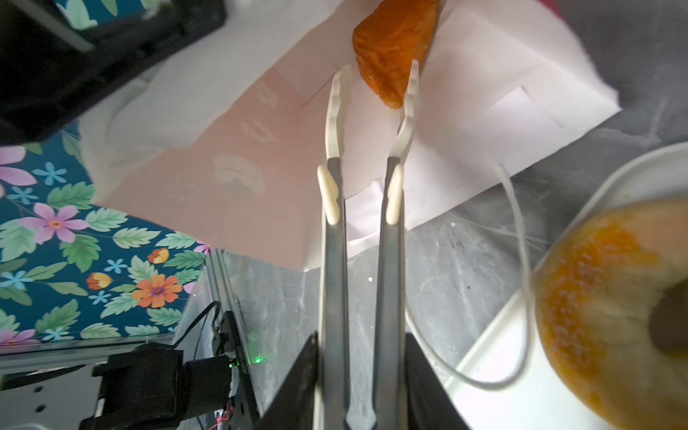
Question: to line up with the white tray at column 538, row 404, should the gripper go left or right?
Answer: right

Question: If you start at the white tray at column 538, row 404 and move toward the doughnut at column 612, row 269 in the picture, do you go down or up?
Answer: up

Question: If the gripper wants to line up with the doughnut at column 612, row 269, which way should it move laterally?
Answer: right

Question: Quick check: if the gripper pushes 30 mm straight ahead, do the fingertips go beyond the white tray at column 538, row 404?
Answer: yes

